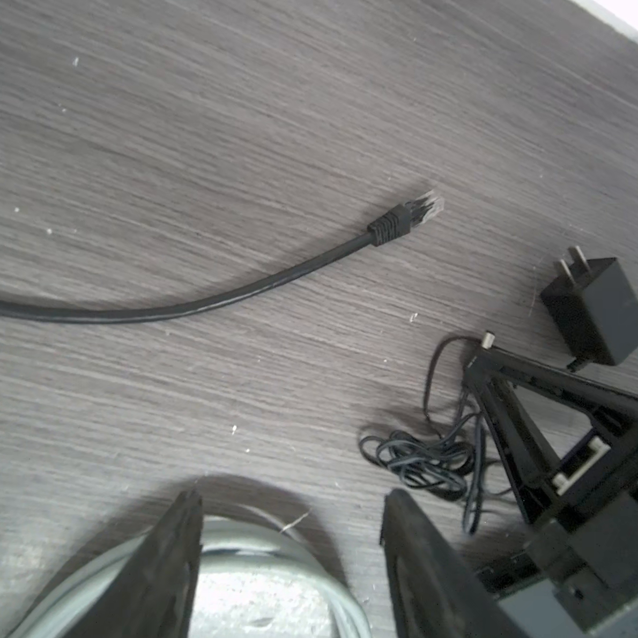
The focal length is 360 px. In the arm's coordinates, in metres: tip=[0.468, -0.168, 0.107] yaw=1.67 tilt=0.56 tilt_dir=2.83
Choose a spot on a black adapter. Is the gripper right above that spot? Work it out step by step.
Black adapter: at (589, 298)
Spot straight below the gripper: (241, 425)
Gap right in the image ≈ 0.192 m
Gap up in the image ≈ 0.060 m
Image right, in the arm's axes = (cos(yaw), sin(yaw)) = (cos(1.67), sin(1.67)) = (-0.099, 0.995)
Image up, in the arm's axes = (-sin(yaw), cos(yaw)) = (-0.995, -0.099)
Move = gap right × image right + gap up × image up = 0.192 × (-0.099, 0.995) + 0.060 × (-0.995, -0.099) = (-0.079, 0.185) m
Goal = tip + move = (0.468, -0.168) + (-0.079, 0.185) = (0.389, 0.017) m
Length of the move = √((-0.079)² + 0.185²) = 0.201 m
Lined up (within 0.02 m)? 0.201 ≥ 0.02, so no
